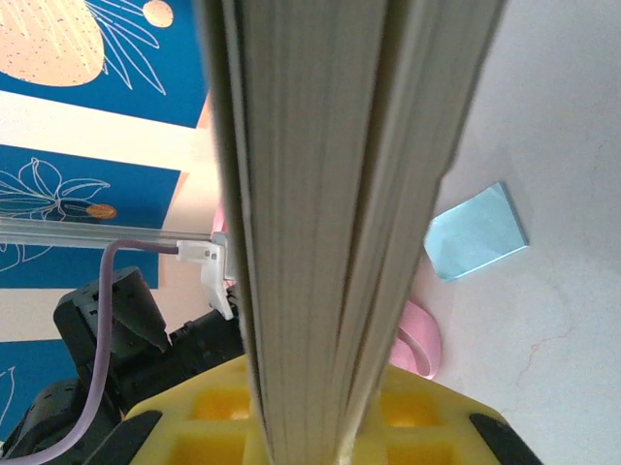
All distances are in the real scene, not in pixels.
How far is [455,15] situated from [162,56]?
0.57 metres

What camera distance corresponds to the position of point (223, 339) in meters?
0.34

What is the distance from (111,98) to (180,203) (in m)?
0.32

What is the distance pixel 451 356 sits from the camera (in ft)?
0.99

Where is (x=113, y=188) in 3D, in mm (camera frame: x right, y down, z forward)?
(-395, -89, 766)

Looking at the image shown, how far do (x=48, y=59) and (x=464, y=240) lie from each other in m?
0.56

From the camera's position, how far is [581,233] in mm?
224

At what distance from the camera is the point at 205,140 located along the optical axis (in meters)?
0.68

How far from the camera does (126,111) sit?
0.59 metres

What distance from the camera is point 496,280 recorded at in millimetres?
273

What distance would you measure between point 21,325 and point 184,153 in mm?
480

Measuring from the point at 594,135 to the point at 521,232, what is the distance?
0.07m

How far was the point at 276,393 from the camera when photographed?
0.06 m

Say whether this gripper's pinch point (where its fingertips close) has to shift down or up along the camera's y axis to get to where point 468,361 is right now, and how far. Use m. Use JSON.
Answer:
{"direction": "down", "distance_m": 0.065}

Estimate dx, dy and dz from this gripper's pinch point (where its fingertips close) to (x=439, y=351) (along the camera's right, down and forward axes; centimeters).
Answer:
(10.5, 6.4, 21.7)

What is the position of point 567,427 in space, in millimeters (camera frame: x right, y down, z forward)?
(154, 116, 225)

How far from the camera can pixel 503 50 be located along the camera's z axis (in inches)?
11.09

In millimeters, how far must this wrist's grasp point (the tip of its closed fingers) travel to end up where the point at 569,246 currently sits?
210

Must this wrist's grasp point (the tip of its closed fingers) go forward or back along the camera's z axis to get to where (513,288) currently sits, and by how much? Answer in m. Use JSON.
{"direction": "forward", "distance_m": 0.167}

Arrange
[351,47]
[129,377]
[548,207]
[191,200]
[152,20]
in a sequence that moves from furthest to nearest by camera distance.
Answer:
[191,200]
[152,20]
[129,377]
[548,207]
[351,47]

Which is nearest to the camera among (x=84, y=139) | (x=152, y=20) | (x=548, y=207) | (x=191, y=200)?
(x=548, y=207)

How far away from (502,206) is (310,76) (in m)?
0.27

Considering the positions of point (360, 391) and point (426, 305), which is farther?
point (426, 305)

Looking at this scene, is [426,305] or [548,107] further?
[426,305]

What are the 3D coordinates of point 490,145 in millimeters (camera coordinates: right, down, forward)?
(137, -65, 286)

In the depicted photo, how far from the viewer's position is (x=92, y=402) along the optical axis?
0.27m

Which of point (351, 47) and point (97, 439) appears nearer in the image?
point (351, 47)
